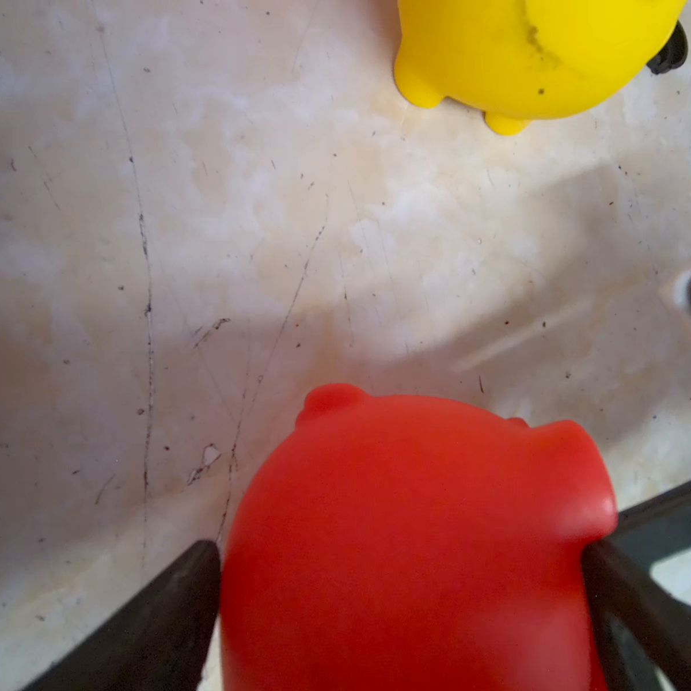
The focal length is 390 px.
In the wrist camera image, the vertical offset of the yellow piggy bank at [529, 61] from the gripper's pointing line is eleven centimetres up.
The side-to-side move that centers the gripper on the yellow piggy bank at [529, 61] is five centimetres to the right.
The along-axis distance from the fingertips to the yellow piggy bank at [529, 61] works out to eleven centimetres.
